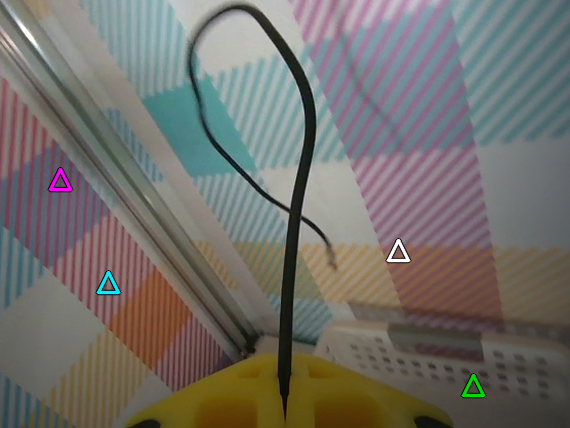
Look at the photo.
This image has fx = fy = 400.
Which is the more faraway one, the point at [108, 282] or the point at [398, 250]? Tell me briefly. The farther one is the point at [108, 282].
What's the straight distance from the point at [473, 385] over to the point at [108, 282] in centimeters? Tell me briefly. Around 37.7 centimetres, point to point.
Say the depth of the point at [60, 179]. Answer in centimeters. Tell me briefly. Around 39.1 centimetres.
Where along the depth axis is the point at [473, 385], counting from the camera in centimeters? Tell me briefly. It's roughly 36.2 centimetres from the lens.
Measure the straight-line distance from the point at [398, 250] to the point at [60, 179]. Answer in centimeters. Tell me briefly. Approximately 32.6 centimetres.
